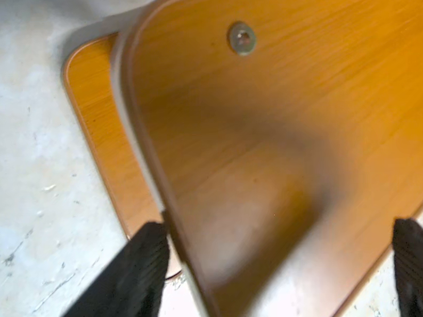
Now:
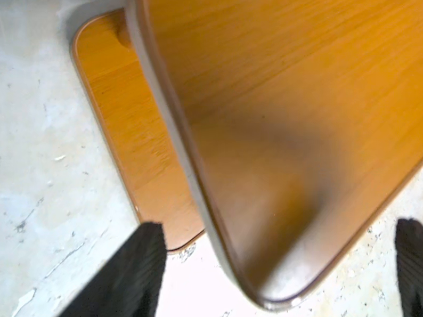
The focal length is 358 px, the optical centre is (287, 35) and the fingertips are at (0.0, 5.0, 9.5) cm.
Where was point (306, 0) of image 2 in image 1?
[301, 52]
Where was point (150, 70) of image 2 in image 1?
[133, 145]
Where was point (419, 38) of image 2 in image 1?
[419, 78]
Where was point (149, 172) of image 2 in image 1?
[142, 200]
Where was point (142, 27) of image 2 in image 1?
[126, 99]
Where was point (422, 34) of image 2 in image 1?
[422, 74]
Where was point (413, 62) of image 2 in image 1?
[412, 104]
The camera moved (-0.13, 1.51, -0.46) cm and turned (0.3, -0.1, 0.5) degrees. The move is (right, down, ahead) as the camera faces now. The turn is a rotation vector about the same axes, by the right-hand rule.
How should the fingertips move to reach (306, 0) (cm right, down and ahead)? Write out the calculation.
Same point in image 1: (301, 52)
Lens distortion: small
Corrected for the turn = (301, 52) rotated by (-0.3, 0.1, -0.5) degrees = (302, 54)
Disparity in y = 54 − 0 = 54 px
Pixels from centre = 54 − 35 = 19 px
Depth = (focal length × move down − pixels from centre × move ahead) / disparity = (358 × 1.51 − 19 × (-0.46)) / 54 = (540.58 − (-8.74)) / 54 = 549.32 / 54 = 10.2 cm
Right of the camera = (x − centre x) × depth / focal length = (306 − 287) × 10.2 / 358 = 0.5 cm
Down from the camera = (y − centre y) × depth / focal length = (0 − 35) × 10.2 / 358 = -1.0 cm
Offset = (right, down, depth) − fingertips = (0.5, -1.0, 10.2) − (0.0, 5.0, 9.5) = (0.5, -6.0, 0.7) cm
Between the fingers? no
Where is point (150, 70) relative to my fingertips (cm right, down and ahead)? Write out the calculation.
Same point in image 1: (133, 145)
Lens distortion: small
Corrected for the turn = (133, 145) rotated by (-0.3, 0.1, -0.5) degrees = (134, 148)
Disparity in y = 148 − 70 = 78 px
Pixels from centre = 148 − 35 = 113 px
Depth = (focal length × move down − pixels from centre × move ahead) / disparity = (358 × 1.51 − 113 × (-0.46)) / 78 = (540.58 − (-51.98)) / 78 = 592.56 / 78 = 7.6 cm
Right of the camera = (x − centre x) × depth / focal length = (150 − 287) × 7.6 / 358 = -2.9 cm
Down from the camera = (y − centre y) × depth / focal length = (70 − 35) × 7.6 / 358 = 0.7 cm
Offset = (right, down, depth) − fingertips = (-2.9, 0.7, 7.6) − (0.0, 5.0, 9.5) = (-2.9, -4.3, -1.9) cm
Between the fingers? no
